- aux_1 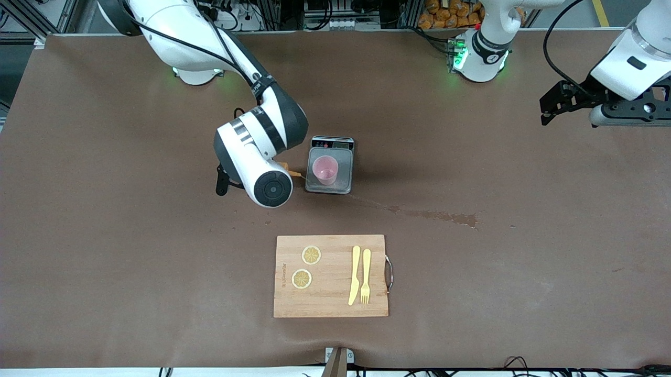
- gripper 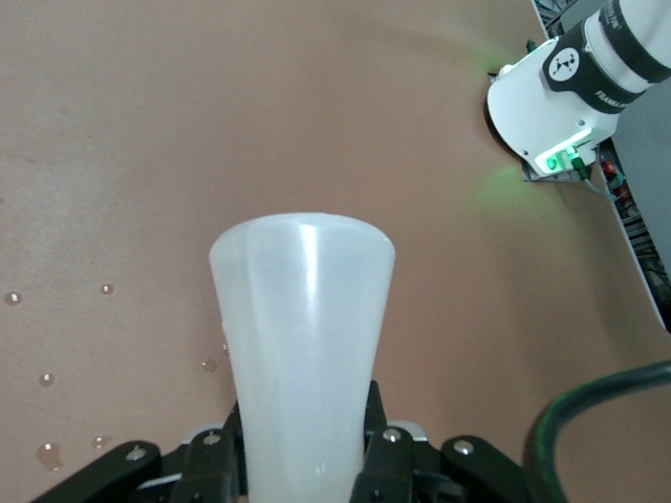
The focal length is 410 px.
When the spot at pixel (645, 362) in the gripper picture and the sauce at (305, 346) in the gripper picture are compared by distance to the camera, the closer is the sauce at (305, 346) in the gripper picture.
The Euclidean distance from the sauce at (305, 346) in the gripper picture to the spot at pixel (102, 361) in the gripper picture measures 9.3 inches.
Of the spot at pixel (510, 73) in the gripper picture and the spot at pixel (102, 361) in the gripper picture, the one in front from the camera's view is the spot at pixel (102, 361) in the gripper picture.
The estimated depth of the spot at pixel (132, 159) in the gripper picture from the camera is 13.8 inches.
